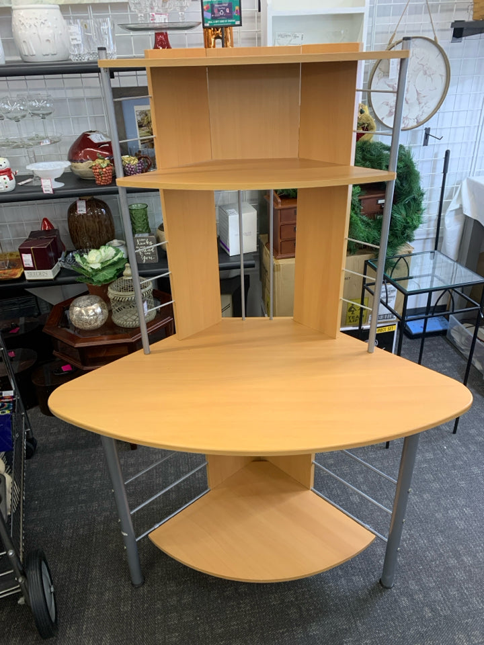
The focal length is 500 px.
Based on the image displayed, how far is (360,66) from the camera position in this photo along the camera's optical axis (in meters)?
1.43

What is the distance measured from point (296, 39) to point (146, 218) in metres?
1.14

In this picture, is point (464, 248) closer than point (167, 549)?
No

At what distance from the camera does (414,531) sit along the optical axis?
1.87 metres

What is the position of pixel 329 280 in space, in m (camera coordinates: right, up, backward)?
(0.28, 0.13, -1.57)

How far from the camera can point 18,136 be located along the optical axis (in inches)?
98.1

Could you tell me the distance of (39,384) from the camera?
8.13 feet

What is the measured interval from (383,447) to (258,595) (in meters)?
0.92

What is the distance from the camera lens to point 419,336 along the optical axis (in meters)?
3.10

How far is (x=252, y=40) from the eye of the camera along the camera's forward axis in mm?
2514

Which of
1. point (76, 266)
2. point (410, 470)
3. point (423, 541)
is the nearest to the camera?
point (410, 470)

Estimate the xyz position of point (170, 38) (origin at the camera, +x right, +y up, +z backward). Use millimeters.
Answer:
(-349, 1385, -2422)

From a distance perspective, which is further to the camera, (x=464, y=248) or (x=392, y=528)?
(x=464, y=248)

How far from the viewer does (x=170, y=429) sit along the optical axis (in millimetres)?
1233

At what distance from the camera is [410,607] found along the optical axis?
1.62m

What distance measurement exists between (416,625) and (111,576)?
3.38ft

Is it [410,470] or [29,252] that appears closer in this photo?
[410,470]

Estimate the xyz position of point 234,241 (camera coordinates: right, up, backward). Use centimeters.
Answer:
(-4, 42, -259)

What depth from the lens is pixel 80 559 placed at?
1.82 meters

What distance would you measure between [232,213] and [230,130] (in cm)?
105

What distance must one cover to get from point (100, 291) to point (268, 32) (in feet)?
4.77

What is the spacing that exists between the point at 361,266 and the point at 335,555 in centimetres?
156

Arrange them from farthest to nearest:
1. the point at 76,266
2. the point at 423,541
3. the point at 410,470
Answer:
the point at 76,266 > the point at 423,541 > the point at 410,470
